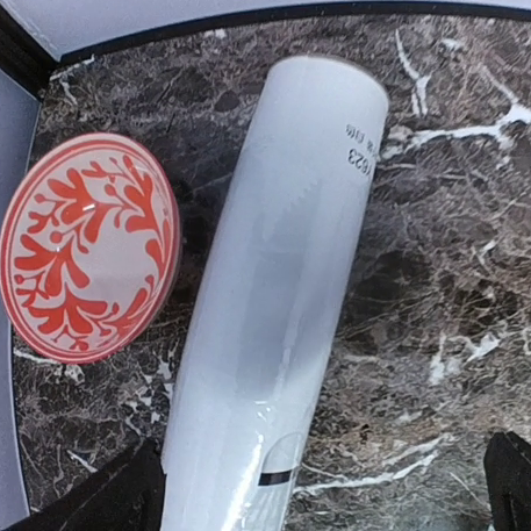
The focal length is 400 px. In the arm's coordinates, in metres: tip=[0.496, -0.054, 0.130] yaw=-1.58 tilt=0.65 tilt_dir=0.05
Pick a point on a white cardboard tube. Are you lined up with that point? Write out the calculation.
White cardboard tube: at (271, 295)
Going straight down, the gripper lands at: (335, 403)
Offset right in the image ≈ -0.022 m
Offset up in the image ≈ 0.051 m
Image right, in the arm's axes = (cos(yaw), sin(yaw)) = (cos(-1.58), sin(-1.58)) = (-0.009, -1.000)
Image up, in the arm's axes = (-sin(yaw), cos(yaw)) = (1.000, -0.009)
Move = offset right * image right + offset up * image up = -0.022 * (-0.009, -1.000) + 0.051 * (1.000, -0.009) = (0.051, 0.022) m
Target = tip + move = (0.496, -0.054) + (0.051, 0.022) = (0.547, -0.032) m
Length of the move = sqrt(0.051^2 + 0.022^2) = 0.056 m
Lined up (within 0.02 m)? 0.056 >= 0.02, so no
